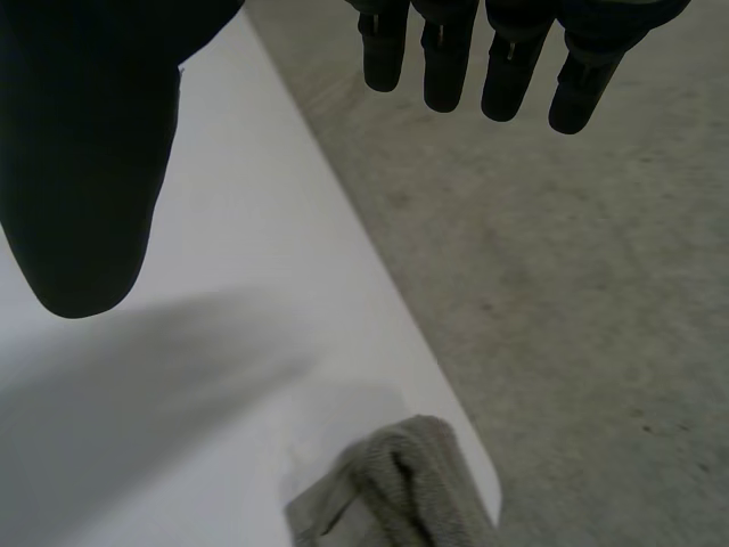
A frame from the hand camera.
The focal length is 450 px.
What's the camera depth reading for the spot at x=219, y=236?
approx. 14.7 inches
Which is farther from the spot the photo was taken from, the spot at x=237, y=182 or the spot at x=439, y=389?
the spot at x=439, y=389
Compare the depth of the spot at x=81, y=354 and the spot at x=361, y=231. Which is farther?
the spot at x=361, y=231
is the spot at x=303, y=96 more distant from the lens than the spot at x=415, y=434
yep
The spot at x=439, y=389 is how far from the spot at x=219, y=236?
approx. 15.5 inches
